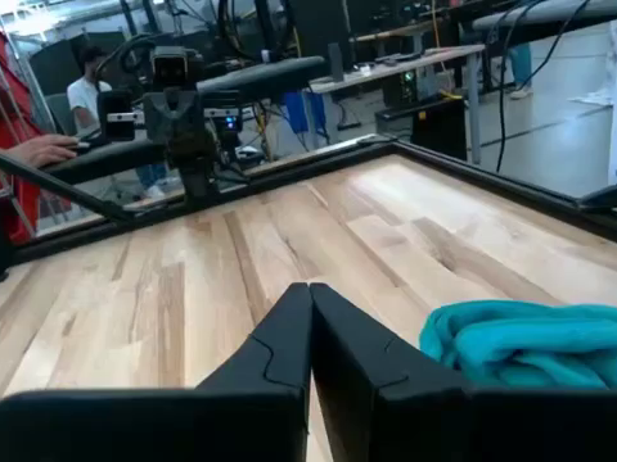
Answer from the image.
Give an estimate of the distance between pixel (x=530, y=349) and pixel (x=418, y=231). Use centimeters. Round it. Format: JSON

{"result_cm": 26}

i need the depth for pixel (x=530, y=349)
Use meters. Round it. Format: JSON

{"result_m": 0.25}

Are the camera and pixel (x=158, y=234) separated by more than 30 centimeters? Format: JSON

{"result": true}

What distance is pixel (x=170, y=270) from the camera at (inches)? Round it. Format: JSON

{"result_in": 21}

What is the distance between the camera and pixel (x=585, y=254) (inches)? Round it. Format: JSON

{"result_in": 16}

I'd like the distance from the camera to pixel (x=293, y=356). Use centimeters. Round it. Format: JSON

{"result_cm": 7}

